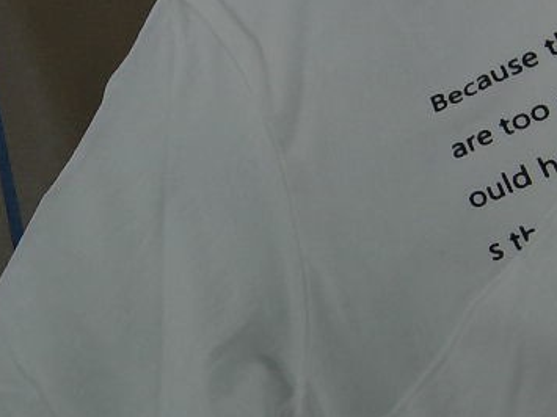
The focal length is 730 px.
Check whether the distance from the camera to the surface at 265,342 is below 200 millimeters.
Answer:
No.
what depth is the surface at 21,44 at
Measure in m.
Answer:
0.456 meters.
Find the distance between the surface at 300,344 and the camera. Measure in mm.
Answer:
328 millimeters.
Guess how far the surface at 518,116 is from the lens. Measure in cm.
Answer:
30.7 centimeters.
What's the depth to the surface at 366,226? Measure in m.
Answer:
0.326 meters.
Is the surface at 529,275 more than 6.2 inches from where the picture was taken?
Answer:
Yes.
